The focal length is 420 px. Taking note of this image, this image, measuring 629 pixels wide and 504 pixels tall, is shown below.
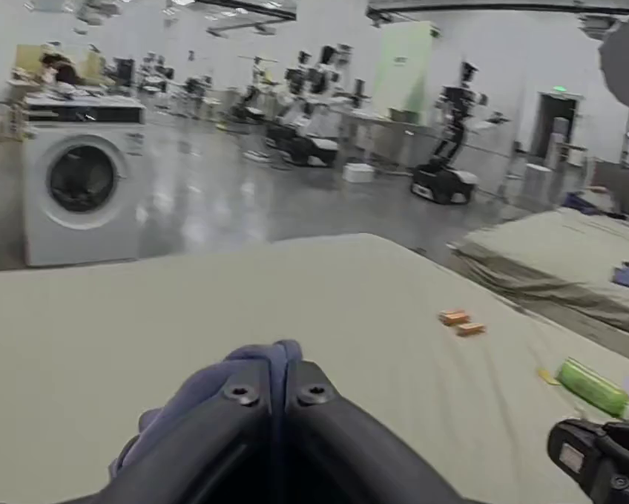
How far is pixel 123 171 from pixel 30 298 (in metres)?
1.359

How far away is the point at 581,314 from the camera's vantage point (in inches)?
57.28

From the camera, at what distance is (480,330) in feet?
2.874

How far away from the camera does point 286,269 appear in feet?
3.419

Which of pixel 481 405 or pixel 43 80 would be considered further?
pixel 43 80

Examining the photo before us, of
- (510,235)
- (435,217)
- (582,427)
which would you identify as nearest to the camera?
(582,427)

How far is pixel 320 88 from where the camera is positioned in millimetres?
5016

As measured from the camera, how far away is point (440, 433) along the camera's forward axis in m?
0.588

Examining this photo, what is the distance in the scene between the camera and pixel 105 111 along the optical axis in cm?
173.6

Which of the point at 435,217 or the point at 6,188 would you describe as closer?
the point at 6,188

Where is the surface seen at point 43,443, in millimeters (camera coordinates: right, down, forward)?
(-332, 260, 431)

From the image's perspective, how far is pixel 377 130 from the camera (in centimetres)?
632.7

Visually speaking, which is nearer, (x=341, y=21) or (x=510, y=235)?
(x=510, y=235)

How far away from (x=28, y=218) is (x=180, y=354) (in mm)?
1574

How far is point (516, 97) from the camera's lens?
4.396 metres

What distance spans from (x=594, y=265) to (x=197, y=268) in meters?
1.713

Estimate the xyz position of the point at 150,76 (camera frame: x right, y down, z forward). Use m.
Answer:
(-3.095, -3.245, 7.006)

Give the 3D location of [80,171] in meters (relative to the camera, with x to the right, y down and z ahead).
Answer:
(-1.167, -0.370, 1.852)

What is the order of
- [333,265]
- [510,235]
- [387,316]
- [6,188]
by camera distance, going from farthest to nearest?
[6,188], [510,235], [333,265], [387,316]

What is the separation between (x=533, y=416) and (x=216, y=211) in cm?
287.6

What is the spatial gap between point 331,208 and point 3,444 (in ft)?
11.134

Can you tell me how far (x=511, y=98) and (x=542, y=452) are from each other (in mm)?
4822

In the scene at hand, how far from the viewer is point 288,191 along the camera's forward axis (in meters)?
4.075
